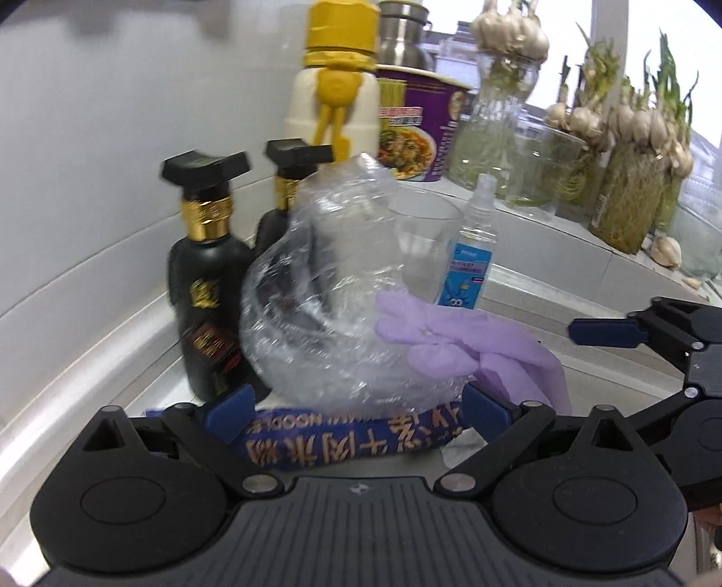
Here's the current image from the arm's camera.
| pixel x=91, y=400 distance from viewpoint (centimeters) | 13.4 |
| pixel x=321, y=551 distance from viewpoint (centimeters) | 4.2 |
| pixel x=292, y=348 distance from viewpoint (centimeters) | 16.5 |
| pixel x=474, y=371 distance from viewpoint (centimeters) | 16.7 |
